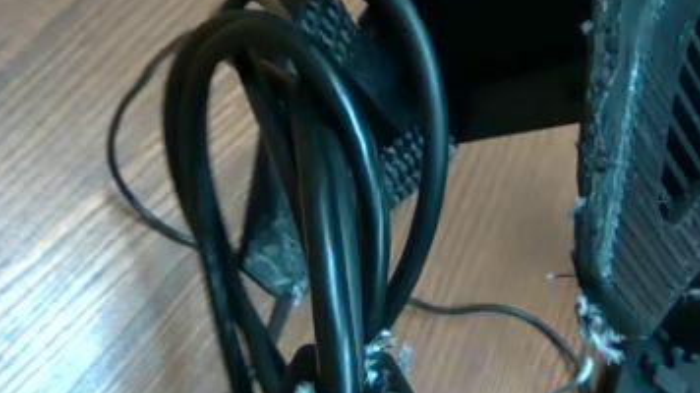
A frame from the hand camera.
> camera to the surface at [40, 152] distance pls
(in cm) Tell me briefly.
From the lens, the surface at [40, 152] is about 40.5 cm away.
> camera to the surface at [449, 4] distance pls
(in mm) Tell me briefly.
The surface at [449, 4] lies at roughly 158 mm from the camera.
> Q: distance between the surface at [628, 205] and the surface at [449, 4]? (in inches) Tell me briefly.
Measured point to point, the surface at [628, 205] and the surface at [449, 4] are 3.6 in apart.
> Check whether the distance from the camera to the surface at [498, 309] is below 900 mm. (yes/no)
Yes.
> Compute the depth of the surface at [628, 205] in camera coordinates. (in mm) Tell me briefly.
The distance between the lens and the surface at [628, 205] is 82 mm.
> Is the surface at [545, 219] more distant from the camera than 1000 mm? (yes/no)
No.
